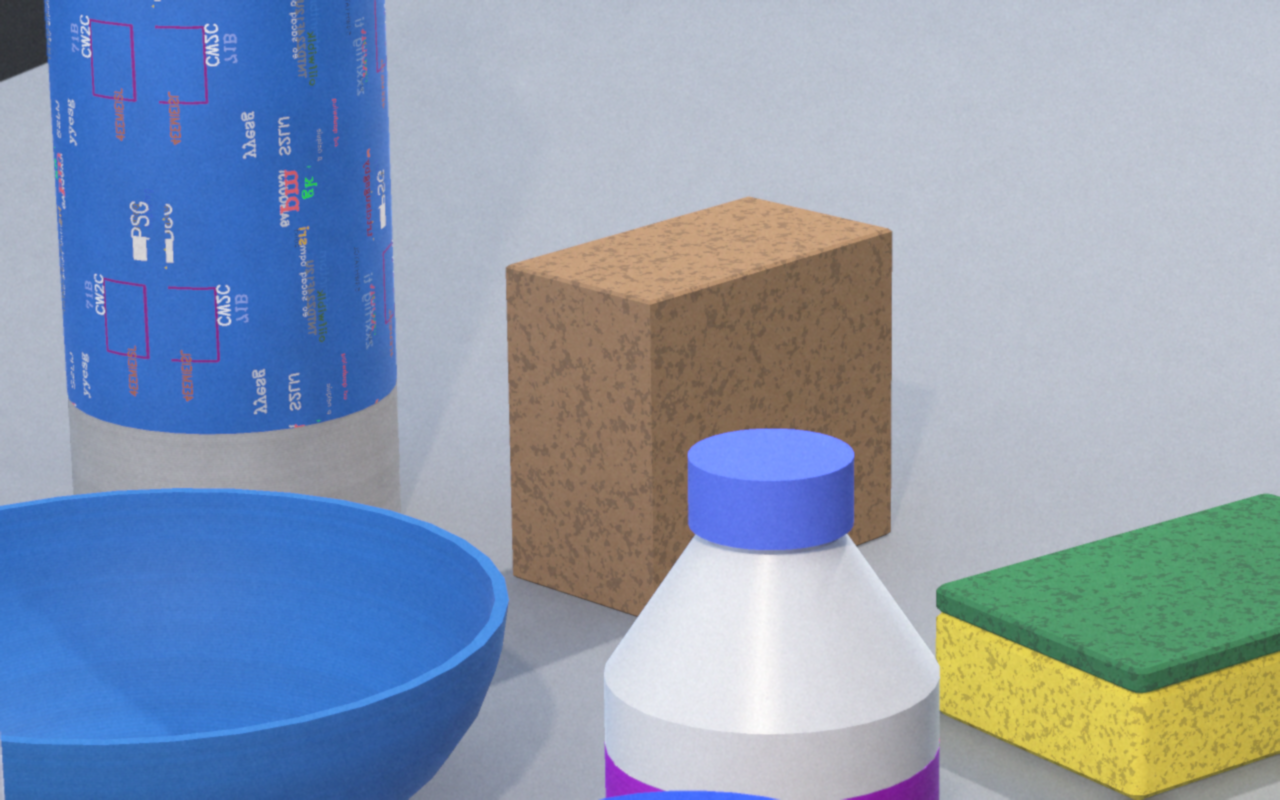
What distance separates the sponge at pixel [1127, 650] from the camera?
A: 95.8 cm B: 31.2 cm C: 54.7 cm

A

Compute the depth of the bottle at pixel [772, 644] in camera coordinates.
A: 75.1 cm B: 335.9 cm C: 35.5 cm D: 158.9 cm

A

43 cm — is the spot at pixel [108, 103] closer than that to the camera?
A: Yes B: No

B

